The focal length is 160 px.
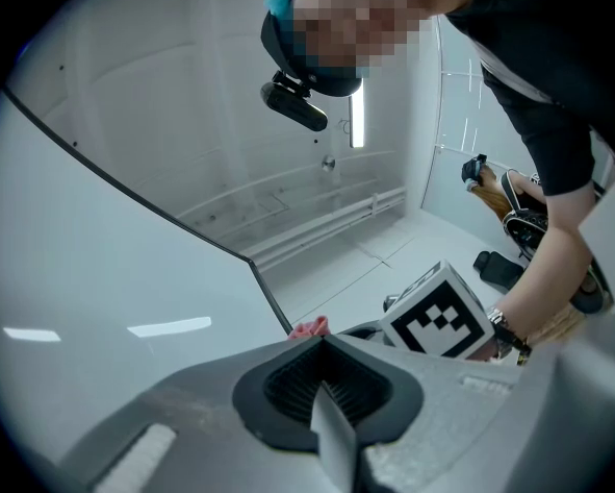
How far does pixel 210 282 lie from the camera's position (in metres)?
0.185

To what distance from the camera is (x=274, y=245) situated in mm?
1668

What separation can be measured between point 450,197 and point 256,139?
291.4cm

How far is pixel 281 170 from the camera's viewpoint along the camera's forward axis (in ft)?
7.475

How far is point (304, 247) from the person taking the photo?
71.35 inches

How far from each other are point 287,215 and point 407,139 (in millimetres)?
2323

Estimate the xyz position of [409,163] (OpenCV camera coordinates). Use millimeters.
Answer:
(1647, -1398, 2146)

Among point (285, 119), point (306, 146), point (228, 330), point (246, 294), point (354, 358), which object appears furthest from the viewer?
point (306, 146)

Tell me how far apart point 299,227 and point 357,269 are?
2.937 ft

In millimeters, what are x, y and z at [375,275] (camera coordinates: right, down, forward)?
(816, 349, 1780)

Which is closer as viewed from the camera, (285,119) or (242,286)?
(242,286)

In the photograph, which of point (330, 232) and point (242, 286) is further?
point (330, 232)

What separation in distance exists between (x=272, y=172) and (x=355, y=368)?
8.283 ft

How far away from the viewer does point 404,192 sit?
2469 millimetres

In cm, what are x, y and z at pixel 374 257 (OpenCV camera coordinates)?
(89.9, 15.0, 201.4)

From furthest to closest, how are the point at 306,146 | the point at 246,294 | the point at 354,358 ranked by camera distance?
the point at 306,146
the point at 246,294
the point at 354,358

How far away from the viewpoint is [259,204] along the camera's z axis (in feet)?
7.875

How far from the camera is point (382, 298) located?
1.528m

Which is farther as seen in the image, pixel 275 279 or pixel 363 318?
pixel 275 279

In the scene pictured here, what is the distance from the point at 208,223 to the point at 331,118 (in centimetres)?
239.0

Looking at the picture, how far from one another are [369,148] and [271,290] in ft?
9.487

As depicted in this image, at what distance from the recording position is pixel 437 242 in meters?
2.039

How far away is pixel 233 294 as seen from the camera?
20.3cm
